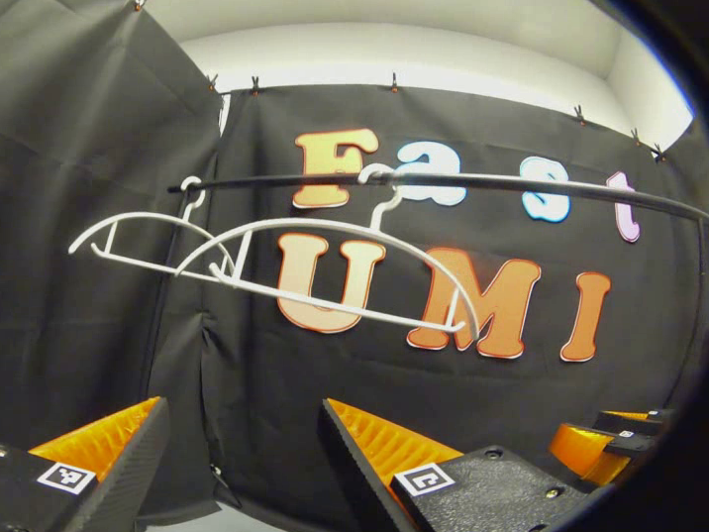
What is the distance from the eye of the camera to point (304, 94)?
103.7cm

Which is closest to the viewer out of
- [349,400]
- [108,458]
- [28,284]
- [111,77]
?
[108,458]

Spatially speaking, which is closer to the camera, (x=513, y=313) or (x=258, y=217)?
(x=513, y=313)

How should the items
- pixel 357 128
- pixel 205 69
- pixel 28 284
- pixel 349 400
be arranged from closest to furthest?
pixel 28 284
pixel 349 400
pixel 357 128
pixel 205 69

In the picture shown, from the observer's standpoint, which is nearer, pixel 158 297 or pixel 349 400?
pixel 158 297

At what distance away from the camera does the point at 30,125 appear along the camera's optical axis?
0.930 ft

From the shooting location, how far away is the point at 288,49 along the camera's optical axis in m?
1.605

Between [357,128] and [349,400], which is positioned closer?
[349,400]

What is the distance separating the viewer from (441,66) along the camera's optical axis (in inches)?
61.25

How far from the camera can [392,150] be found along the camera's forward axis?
0.948 metres

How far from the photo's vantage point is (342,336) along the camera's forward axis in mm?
897

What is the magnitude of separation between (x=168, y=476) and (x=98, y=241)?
2.903 ft

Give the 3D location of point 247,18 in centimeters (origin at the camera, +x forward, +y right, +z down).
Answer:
(151.5, -55.3, -202.3)

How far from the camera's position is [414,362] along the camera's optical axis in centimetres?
84.5

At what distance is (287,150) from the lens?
996 mm

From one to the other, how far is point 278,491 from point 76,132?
4.530 feet

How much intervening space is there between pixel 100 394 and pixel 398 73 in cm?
153.0

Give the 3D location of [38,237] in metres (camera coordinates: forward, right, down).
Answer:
(0.362, -0.570, -0.059)

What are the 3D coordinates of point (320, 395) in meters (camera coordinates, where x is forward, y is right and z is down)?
(0.887, -0.078, 0.444)

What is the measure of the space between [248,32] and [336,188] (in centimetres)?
191.5

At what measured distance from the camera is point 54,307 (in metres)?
0.414

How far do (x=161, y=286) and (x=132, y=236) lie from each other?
0.201 m

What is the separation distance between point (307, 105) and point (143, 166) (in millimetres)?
656
